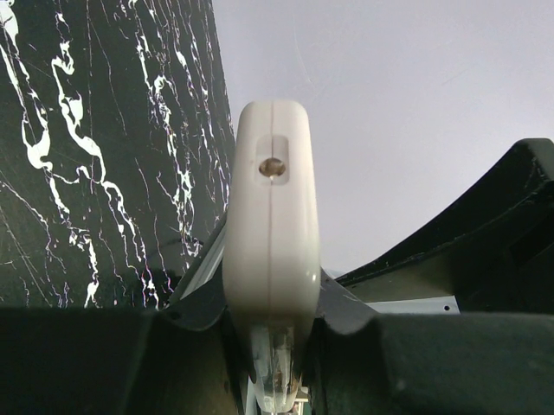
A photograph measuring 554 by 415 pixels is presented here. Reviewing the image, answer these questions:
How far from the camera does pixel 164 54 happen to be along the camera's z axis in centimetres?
37.6

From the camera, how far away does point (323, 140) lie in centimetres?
68.0

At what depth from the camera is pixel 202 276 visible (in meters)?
0.456

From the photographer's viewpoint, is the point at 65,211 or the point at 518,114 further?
the point at 518,114

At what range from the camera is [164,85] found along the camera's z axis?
0.372 m

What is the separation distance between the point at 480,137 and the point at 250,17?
488 mm

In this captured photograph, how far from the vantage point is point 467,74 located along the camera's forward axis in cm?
60.2

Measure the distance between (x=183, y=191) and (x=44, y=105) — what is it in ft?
0.663

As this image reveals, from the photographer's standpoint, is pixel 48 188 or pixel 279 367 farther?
pixel 48 188

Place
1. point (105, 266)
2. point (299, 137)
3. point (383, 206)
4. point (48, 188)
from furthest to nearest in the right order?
point (383, 206), point (105, 266), point (48, 188), point (299, 137)

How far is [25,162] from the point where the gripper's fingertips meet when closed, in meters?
0.160

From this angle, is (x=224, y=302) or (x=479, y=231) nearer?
(x=224, y=302)

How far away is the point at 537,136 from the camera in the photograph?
63.0cm

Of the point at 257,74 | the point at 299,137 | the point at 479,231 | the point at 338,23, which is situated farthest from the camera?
the point at 257,74

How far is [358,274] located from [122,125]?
0.239m

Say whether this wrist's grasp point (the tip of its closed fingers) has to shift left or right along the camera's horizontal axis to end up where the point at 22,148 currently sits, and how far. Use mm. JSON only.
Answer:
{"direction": "left", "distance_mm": 146}

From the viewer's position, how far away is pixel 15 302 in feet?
0.602

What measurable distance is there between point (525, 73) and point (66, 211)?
2.394 ft

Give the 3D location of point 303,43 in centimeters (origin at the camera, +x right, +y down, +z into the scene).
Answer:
(4.6, -30.5, 61.1)

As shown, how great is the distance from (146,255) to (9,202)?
0.472ft

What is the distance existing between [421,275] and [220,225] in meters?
0.422

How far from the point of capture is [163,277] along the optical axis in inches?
13.65

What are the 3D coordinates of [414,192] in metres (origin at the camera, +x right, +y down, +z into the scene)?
(0.284, -0.038, 0.703)

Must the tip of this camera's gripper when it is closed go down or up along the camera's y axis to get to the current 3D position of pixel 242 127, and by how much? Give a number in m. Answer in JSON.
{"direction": "up", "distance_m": 0.038}

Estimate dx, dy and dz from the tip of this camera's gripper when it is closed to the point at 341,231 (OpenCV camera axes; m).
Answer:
(0.144, 0.027, 0.611)

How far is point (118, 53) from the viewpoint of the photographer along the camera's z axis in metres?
0.289

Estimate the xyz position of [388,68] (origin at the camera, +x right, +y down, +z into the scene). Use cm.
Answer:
(20.1, -26.0, 61.3)
